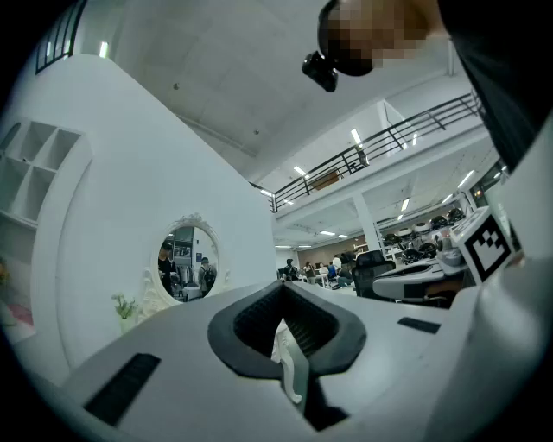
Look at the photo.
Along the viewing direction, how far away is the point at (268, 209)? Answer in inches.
~66.4 in
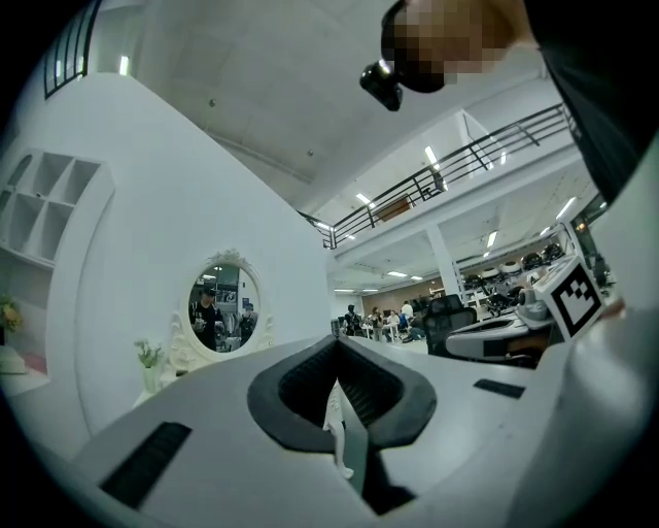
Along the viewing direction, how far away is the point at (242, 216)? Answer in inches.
~42.5 in
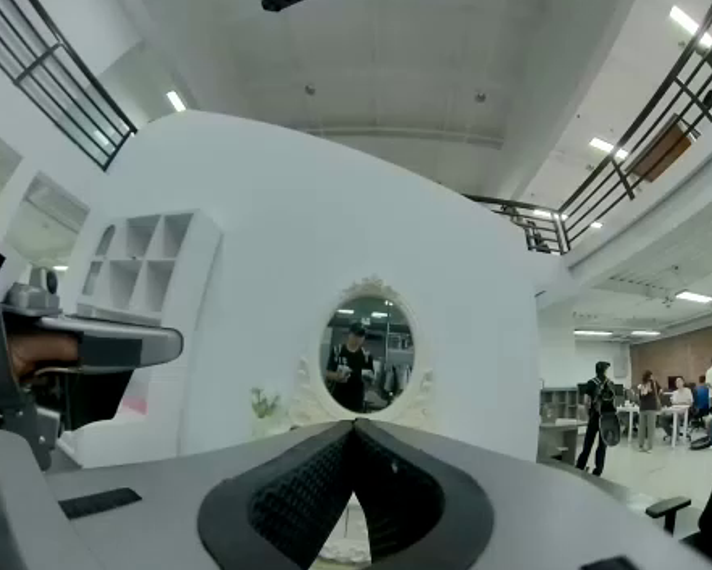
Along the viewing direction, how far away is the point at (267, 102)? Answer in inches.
~166.1 in
